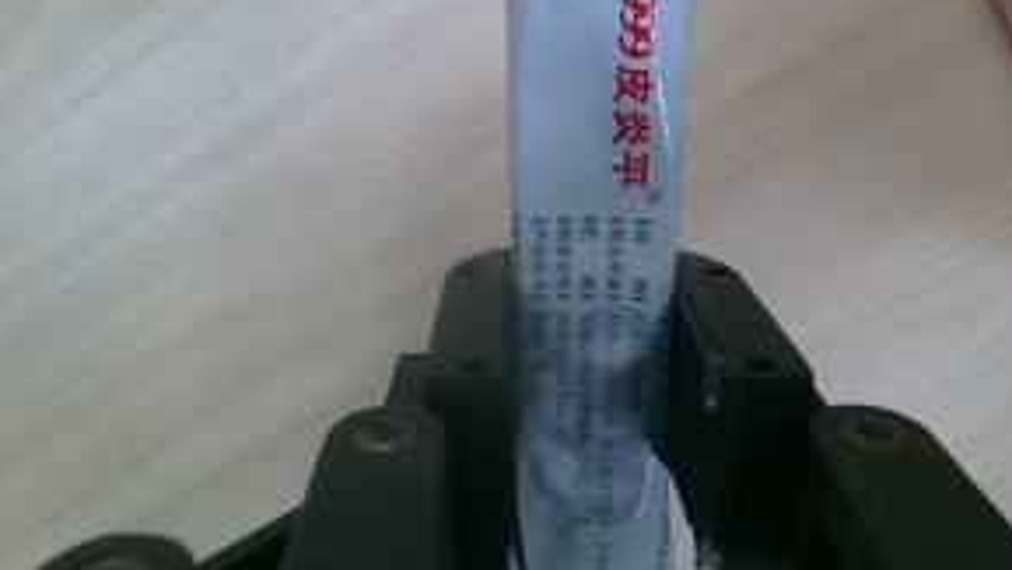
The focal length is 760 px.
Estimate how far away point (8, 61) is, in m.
0.150
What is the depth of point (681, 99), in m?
0.090
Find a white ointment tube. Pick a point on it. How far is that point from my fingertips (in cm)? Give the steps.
Where the fingertips would meet: at (579, 316), depth ≈ 11.4 cm
White ointment tube: at (590, 197), depth ≈ 9.2 cm
Forward = object depth - fingertip depth = 9.2 - 11.4 = -2.2 cm
Right of the fingertips ≈ -0.1 cm
Down from the fingertips ≈ -1.6 cm
Distance = sqrt(forward^2 + right^2 + down^2) = sqrt((-2.2)^2 + (-0.1)^2 + (-1.6)^2) = 2.7 cm
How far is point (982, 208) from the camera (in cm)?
18.0
